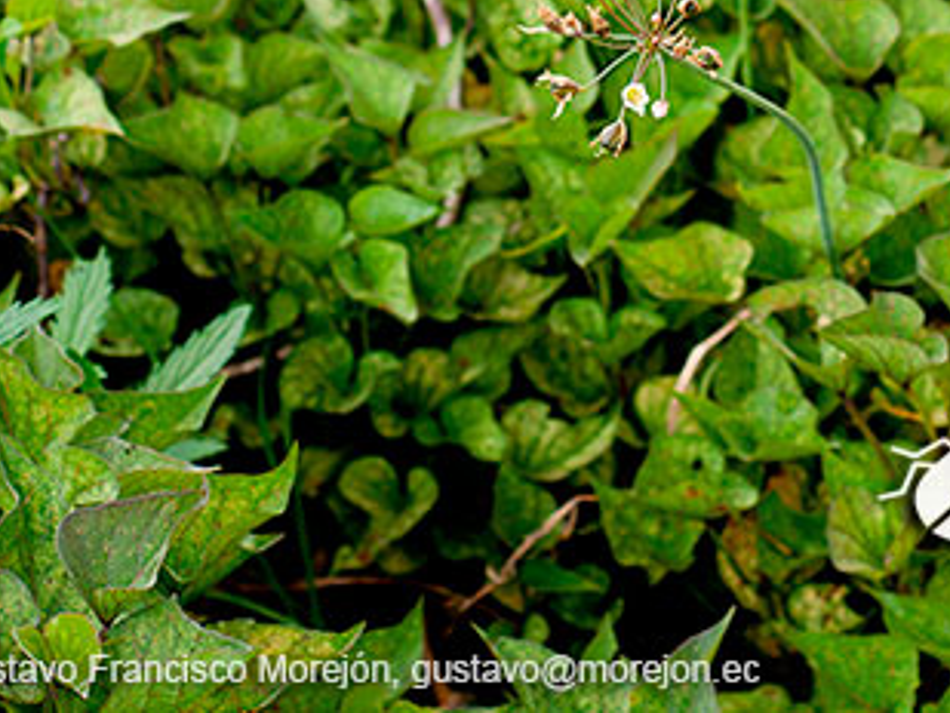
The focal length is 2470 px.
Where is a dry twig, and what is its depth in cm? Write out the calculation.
Position in the image: (527, 548)
Endpoints: (456, 616), (594, 496)
Size in the image = √((594 − 456)² + (616 − 496)²) = 183 px
True size ≈ 5.7 cm
Distance from the camera = focal length × true size / size in the image = 2470 × 5.7 / 183 = 76.9 cm
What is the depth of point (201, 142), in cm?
76.1
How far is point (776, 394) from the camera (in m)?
0.71
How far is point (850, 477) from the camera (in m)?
0.69
